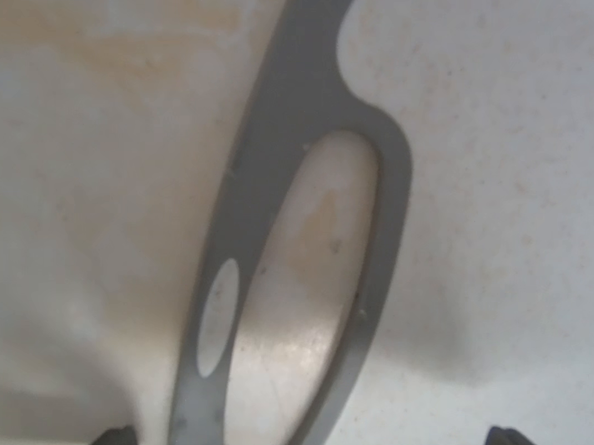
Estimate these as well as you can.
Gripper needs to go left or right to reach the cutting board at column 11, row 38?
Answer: Confirmed: left.
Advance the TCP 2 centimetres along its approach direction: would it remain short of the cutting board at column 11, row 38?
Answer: no
